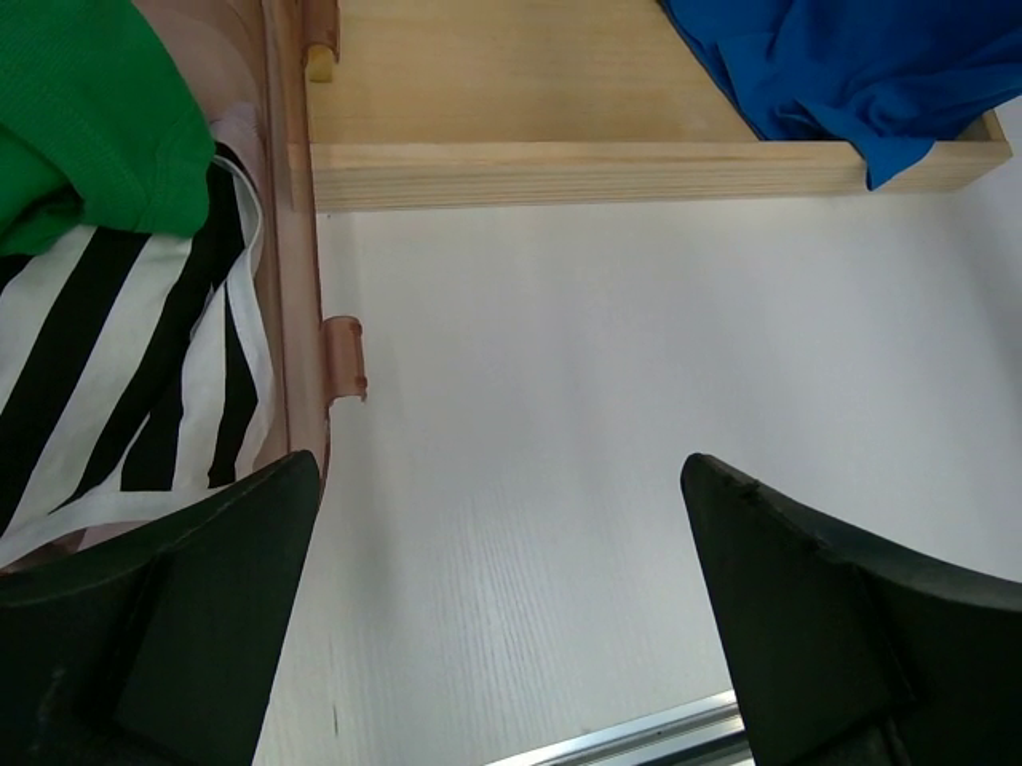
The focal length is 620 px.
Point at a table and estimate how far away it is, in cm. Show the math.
Position in the image: (529, 399)
Opposite edges: (601, 205), (681, 704)
Apparent size = √((681 − 601)² + (704 − 205)²) = 505 px
Physical size ≈ 33.9 cm
Distance = focal length × physical size ÷ apparent size = 620 × 33.9 ÷ 505 = 41.6 cm
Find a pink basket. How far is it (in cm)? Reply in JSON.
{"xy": [296, 240], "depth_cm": 29.3}
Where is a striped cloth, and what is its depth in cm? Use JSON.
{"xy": [110, 383], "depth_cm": 26.9}
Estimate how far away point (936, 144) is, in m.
0.490
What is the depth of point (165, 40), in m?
0.371
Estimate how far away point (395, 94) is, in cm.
43.2
